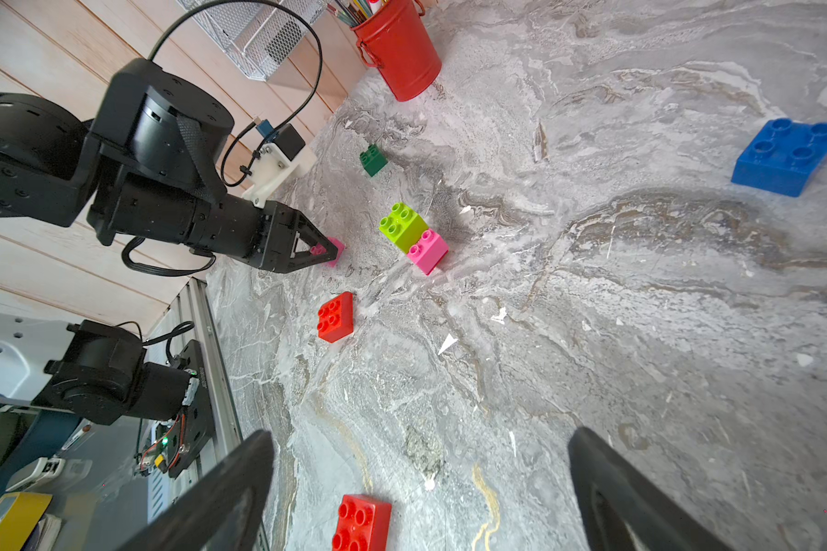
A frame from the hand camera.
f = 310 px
[INFO] the blue brick at (776, 165) side relative to gripper (left/right): right
[INFO] the lime green brick at (402, 226) lateral offset from jaws: 2.1 cm left
[INFO] the pink brick at (430, 249) lateral offset from jaws: 0.3 cm right
[INFO] the blue brick at (776, 165) vertical alignment error from the gripper's centerline, hand camera: 5.9 cm up
[INFO] axial distance tip to the lime green brick at (402, 226): 19.9 cm
